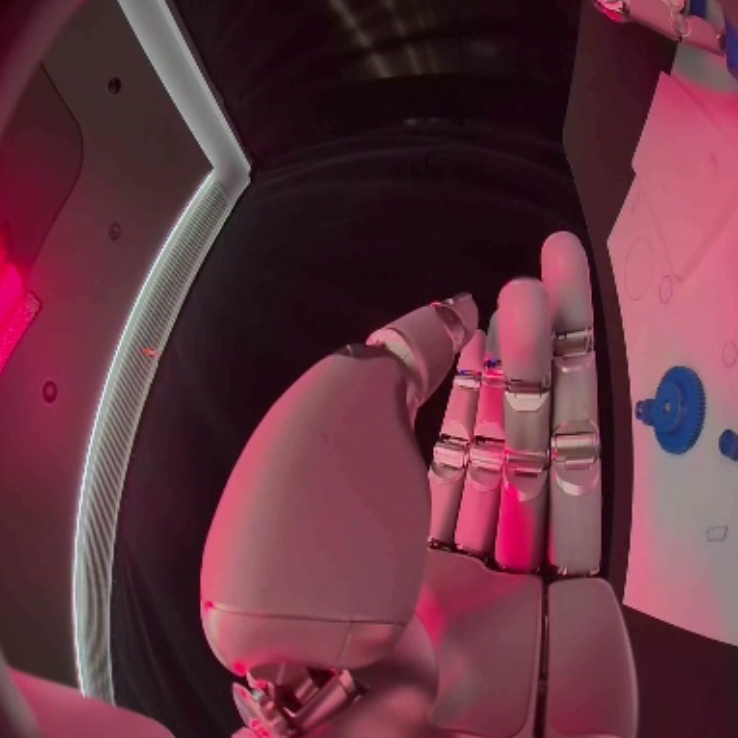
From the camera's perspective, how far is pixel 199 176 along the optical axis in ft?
4.338

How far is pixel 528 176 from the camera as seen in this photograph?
65.9 cm

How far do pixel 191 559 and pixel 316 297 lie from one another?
0.796 metres

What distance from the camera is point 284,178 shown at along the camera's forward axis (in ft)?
4.277

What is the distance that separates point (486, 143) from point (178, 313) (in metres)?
1.621

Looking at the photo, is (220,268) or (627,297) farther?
(220,268)

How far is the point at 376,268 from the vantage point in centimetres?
74.2

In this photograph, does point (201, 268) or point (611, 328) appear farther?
point (201, 268)

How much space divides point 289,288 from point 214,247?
2.872 feet

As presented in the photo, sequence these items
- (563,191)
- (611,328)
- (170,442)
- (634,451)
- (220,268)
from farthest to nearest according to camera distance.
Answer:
(220,268) > (170,442) > (563,191) > (611,328) > (634,451)

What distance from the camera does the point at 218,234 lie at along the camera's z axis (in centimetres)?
141.7

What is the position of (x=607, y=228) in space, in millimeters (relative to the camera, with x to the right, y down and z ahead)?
(355, -185, 270)

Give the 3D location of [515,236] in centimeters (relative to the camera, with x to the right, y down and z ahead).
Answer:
(38.3, -29.6, 59.9)

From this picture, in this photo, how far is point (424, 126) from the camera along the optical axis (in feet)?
3.235

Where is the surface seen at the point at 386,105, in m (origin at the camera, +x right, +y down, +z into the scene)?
(0.052, -1.060, 1.069)

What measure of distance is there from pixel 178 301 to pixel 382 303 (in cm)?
126.3

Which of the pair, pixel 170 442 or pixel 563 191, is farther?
pixel 170 442

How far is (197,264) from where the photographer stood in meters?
1.354

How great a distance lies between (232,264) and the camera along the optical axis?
3.776ft

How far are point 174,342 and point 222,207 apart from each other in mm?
793

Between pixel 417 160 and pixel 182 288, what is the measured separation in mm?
1329

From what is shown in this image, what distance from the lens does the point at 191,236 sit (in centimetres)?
132.8

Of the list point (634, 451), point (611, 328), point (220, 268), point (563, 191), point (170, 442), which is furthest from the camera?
point (220, 268)
